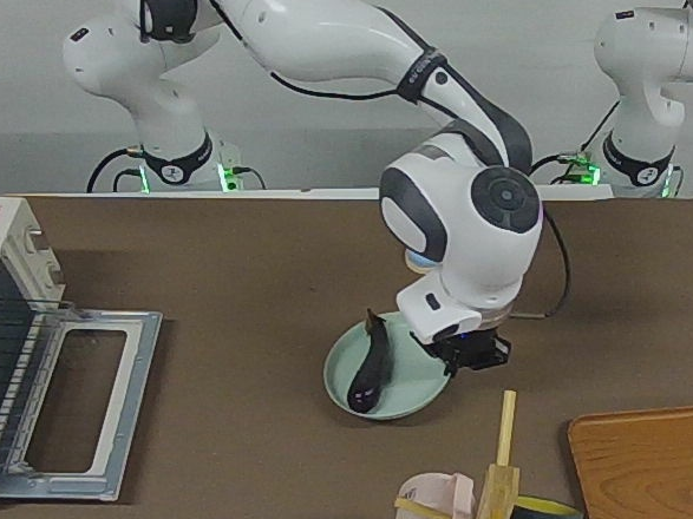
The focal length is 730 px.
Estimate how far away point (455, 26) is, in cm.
165.9
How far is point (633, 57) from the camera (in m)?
1.12
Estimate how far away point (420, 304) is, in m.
0.78
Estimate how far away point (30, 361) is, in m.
0.99
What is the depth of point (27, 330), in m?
1.03
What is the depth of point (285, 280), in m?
1.14
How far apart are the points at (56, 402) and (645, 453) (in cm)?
79.8
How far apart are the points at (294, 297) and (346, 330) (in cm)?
10.4
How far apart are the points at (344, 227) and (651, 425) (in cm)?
57.6
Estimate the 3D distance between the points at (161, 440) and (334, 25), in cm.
57.1
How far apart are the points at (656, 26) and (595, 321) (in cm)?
45.8
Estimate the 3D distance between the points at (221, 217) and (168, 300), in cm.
18.6
